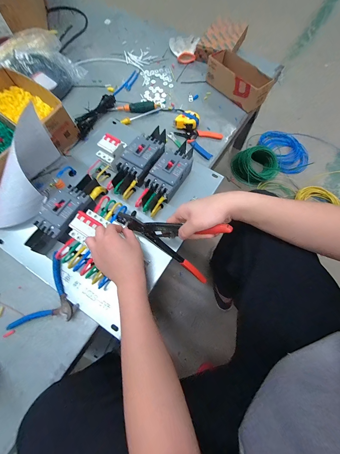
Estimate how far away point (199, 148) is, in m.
0.659
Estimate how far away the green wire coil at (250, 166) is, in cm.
109.1
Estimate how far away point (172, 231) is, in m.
0.422
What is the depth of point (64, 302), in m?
0.443
